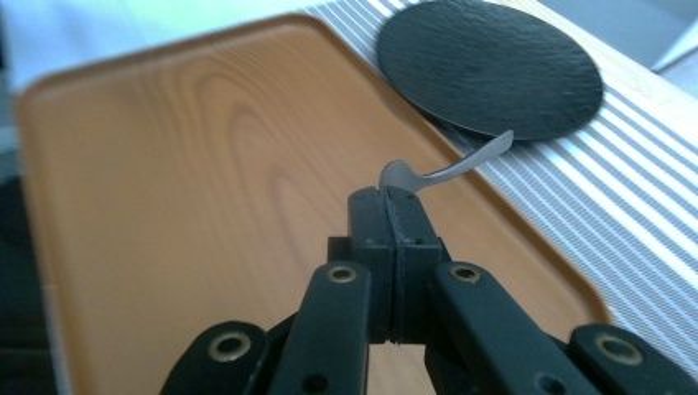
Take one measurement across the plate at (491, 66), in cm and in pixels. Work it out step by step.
Actual size: about 21.1 cm
Edge pixels: (375, 50), (604, 88)
Apparent size = sqrt((604 - 375)^2 + (88 - 50)^2) = 232 px
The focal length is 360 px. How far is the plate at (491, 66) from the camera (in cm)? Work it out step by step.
Depth = focal length * actual size / apparent size = 360 * 21.1 / 232 = 32.7 cm
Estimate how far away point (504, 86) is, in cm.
32.0
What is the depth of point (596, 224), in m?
0.255
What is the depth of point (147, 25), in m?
0.350
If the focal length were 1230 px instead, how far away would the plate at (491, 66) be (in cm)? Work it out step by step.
Depth = focal length * actual size / apparent size = 1230 * 21.1 / 232 = 111.9 cm
